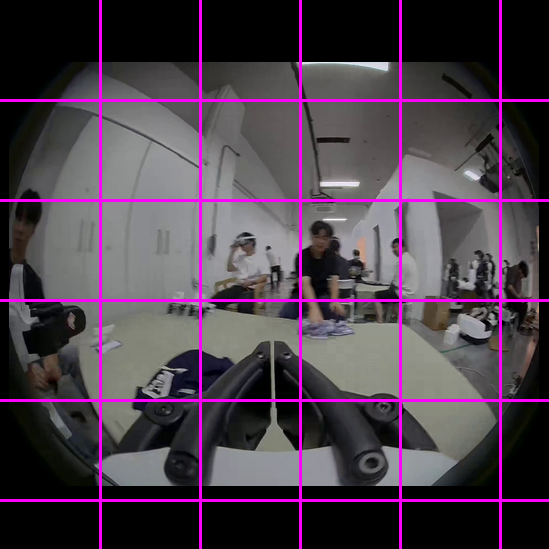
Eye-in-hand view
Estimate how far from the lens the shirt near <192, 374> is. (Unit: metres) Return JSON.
{"answer_m": 0.37}
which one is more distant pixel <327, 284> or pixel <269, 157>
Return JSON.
{"answer": "pixel <269, 157>"}
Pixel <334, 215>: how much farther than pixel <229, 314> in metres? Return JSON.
{"answer_m": 6.68}
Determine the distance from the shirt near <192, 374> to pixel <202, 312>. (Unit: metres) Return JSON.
{"answer_m": 0.81}
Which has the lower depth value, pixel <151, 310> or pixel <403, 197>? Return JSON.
{"answer": "pixel <151, 310>"}
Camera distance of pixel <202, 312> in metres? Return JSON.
{"answer_m": 1.11}
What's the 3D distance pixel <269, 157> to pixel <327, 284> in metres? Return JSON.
{"answer_m": 6.34}
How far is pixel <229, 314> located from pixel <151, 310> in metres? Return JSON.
{"answer_m": 0.97}
